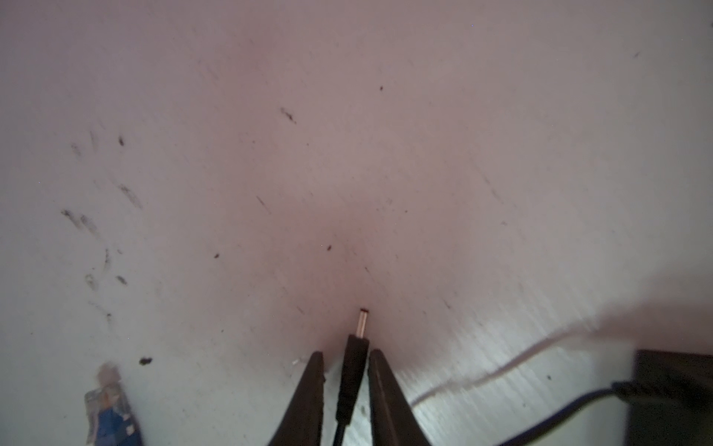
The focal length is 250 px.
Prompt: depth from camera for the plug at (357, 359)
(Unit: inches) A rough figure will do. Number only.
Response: 4

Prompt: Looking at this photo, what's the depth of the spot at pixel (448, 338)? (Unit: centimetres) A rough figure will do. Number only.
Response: 9

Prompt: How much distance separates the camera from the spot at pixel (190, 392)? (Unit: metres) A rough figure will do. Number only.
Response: 0.11

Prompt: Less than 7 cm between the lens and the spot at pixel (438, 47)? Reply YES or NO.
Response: NO

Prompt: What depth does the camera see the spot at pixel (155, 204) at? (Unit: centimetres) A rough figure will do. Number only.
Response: 10

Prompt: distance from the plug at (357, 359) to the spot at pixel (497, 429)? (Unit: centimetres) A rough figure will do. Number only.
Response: 6

